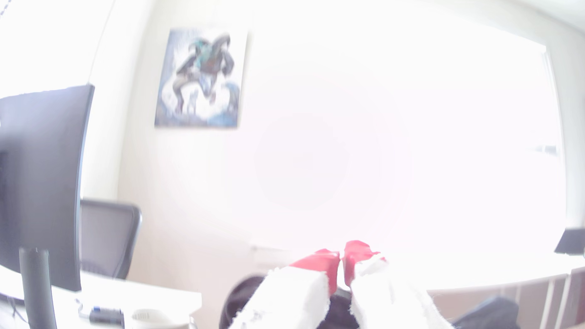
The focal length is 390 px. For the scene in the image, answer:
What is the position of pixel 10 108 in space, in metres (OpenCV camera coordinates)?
(-0.543, -0.112, 0.530)

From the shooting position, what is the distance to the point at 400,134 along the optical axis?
5.367ft

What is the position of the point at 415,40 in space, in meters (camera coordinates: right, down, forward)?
(0.581, -0.597, 1.697)

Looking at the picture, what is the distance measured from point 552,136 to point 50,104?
7.034ft

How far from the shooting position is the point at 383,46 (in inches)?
66.33

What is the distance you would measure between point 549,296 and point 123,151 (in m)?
2.096

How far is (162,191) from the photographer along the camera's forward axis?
1.575 metres

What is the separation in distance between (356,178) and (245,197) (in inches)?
18.23

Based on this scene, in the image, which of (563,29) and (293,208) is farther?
(563,29)

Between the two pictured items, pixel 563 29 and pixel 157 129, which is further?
pixel 563 29

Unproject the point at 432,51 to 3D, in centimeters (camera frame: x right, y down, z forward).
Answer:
(66.2, -54.9, 169.3)

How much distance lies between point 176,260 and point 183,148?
0.481m

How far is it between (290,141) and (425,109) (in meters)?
0.622

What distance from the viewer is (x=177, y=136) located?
5.257 ft

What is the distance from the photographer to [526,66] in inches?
67.34

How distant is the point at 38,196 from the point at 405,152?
4.742ft

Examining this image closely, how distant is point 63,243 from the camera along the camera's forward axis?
1.671ft

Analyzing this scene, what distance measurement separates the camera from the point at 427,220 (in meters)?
1.601

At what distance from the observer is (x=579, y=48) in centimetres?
175.9

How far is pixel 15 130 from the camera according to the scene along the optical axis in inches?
20.68
